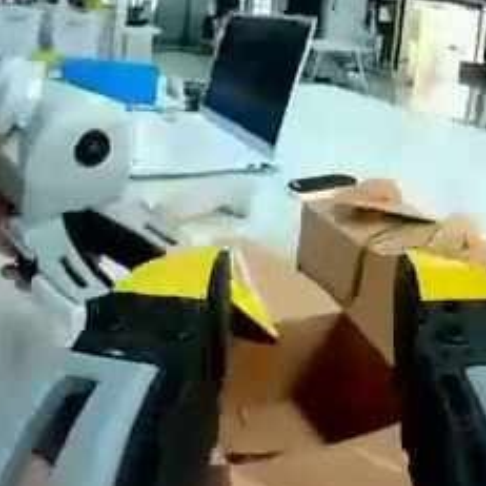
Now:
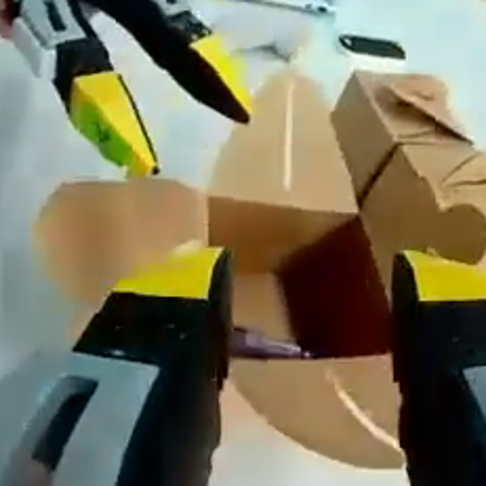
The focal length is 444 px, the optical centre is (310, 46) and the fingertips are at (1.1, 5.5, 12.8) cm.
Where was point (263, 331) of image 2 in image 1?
[289, 450]
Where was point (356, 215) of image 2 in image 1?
[341, 313]
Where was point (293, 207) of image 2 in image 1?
[279, 322]
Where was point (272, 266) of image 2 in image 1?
[280, 389]
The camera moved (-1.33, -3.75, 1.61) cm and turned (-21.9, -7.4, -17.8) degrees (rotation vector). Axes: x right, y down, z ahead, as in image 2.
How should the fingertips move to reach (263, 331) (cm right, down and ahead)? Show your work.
Same point in image 1: (289, 450)
Lens distortion: too large to triangulate
Estimated depth ≈ 24.6 cm
Right of the camera ≈ -3.1 cm
Down from the camera ≈ 18.6 cm
Offset = (right, down, depth) - fingertips = (-3.1, 18.6, 24.6) - (1.1, 5.5, 12.8) = (-4.2, 13.1, 11.8) cm
Between the fingers? no
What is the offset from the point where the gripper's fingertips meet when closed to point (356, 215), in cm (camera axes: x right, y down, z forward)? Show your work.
Same point in image 1: (341, 313)
Lens distortion: too large to triangulate
Estimated depth ≈ 26.1 cm
Right of the camera ≈ 2.9 cm
Down from the camera ≈ 10.5 cm
Offset = (right, down, depth) - fingertips = (2.9, 10.5, 26.1) - (1.1, 5.5, 12.8) = (1.8, 5.0, 13.3) cm
Between the fingers? no
